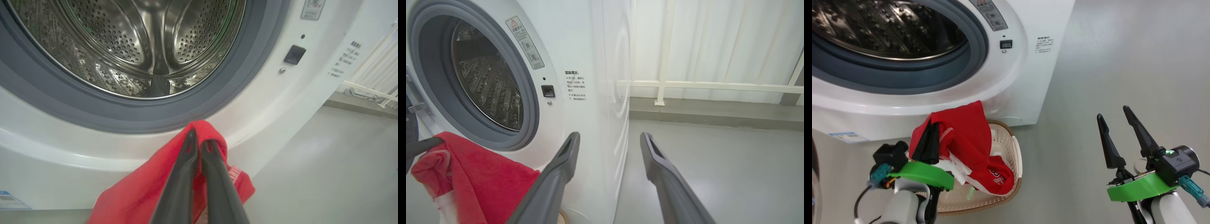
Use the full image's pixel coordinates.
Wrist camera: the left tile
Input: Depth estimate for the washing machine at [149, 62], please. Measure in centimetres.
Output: 48.3
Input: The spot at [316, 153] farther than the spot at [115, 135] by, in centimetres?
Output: 56.4
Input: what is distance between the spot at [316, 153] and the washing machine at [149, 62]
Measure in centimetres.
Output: 94.8
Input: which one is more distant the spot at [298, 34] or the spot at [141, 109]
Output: spot at [141, 109]
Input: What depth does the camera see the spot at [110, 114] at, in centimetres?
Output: 22.5
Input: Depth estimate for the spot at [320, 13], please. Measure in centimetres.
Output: 16.4
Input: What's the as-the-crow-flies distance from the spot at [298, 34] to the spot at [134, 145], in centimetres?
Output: 28.9
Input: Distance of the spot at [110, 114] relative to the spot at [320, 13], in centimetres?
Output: 30.0
